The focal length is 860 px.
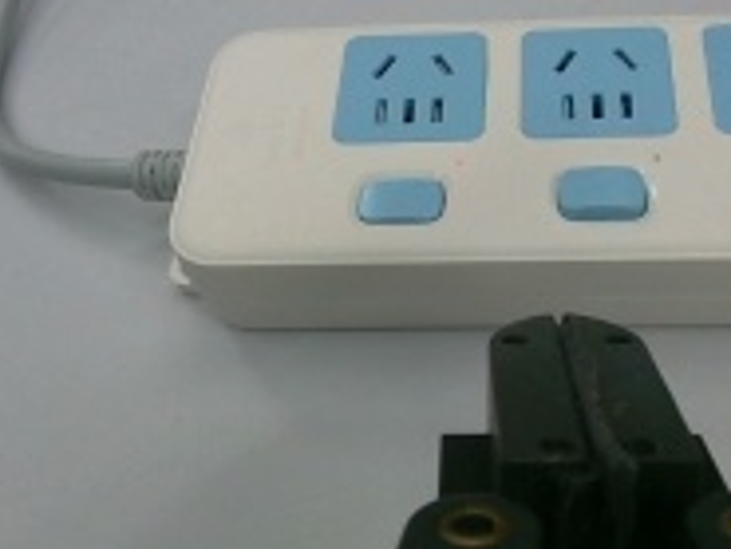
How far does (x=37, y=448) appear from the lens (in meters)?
0.199

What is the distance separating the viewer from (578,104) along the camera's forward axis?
0.616 feet

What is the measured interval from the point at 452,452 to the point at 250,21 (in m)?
0.204

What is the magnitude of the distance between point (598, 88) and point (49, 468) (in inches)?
5.80

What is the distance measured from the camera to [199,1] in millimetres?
276

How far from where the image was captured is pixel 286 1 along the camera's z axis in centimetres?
26.9

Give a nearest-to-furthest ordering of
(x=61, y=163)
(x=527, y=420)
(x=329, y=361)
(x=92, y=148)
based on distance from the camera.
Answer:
(x=527, y=420) < (x=329, y=361) < (x=61, y=163) < (x=92, y=148)

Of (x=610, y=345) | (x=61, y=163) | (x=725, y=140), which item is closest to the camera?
(x=610, y=345)

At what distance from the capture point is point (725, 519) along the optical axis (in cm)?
6.8

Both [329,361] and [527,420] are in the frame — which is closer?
[527,420]

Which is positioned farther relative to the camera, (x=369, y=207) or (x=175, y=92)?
(x=175, y=92)

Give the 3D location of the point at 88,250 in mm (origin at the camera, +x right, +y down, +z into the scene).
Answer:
(-69, -6, 228)

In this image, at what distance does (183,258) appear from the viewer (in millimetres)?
186

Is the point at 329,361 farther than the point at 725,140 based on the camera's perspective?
Yes

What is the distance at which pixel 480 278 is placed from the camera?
6.93 inches

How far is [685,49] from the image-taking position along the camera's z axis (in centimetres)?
19.2

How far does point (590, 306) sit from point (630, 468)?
0.107 m

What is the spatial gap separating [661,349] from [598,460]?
114mm

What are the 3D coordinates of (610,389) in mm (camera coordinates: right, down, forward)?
(27, 13, 91)

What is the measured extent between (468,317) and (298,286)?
38 millimetres

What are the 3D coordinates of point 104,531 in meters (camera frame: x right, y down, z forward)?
(-0.054, 0.054, 0.184)

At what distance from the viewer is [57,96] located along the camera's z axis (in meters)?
0.261
